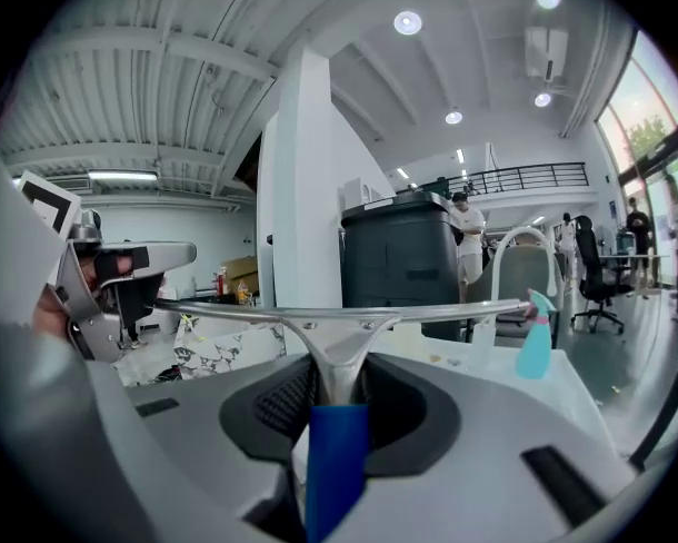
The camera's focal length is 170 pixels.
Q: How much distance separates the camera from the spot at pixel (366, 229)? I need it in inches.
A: Somewhere near 29.5 inches.
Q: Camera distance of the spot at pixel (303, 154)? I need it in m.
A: 0.623 metres, roughly.
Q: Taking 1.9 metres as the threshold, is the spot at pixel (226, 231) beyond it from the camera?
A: Yes.
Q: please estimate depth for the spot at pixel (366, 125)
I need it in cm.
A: 441.0 centimetres.
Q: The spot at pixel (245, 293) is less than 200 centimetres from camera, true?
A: Yes.
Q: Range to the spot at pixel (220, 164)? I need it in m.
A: The spot at pixel (220, 164) sits about 1.917 metres away.
